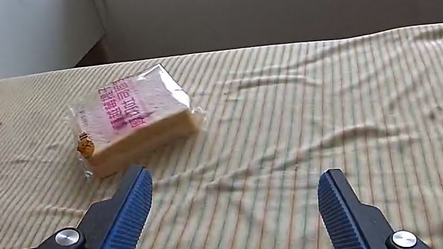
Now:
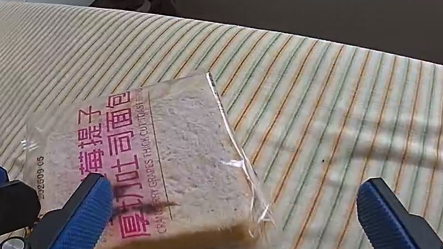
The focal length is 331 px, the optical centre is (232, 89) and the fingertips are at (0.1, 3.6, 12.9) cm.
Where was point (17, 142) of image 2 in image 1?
[47, 139]
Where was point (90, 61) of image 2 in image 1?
[86, 92]
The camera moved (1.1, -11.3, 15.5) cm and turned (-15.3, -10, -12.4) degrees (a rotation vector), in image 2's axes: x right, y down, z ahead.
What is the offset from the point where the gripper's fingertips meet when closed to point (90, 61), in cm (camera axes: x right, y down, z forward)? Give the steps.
Same point in image 1: (86, 92)
Lens distortion: significant, but it mostly cancels in the depth
With the camera's turn undone = (86, 92) rotated by (15.3, 10, 12.4) degrees = (158, -21)
Shift in y = -21 − 61 = -82 px
Pixels from centre = -21 − 89 = -110 px
Depth = (focal length × move down − pixels from centre × move ahead) ÷ shift = (331 × (-11.3) − (-110) × 15.5) ÷ (-82) = (-3740.3 − (-1705)) ÷ (-82) = -2035.3 ÷ (-82) = 24.8 cm
Right of the camera ≈ -11.4 cm
Down from the camera ≈ -2.2 cm
Offset = (right, down, depth) − fingertips = (-11.4, -2.2, 24.8) − (0.1, 3.6, 12.9) = (-11.5, -5.8, 11.9) cm
Is that point where the fingertips would close? no
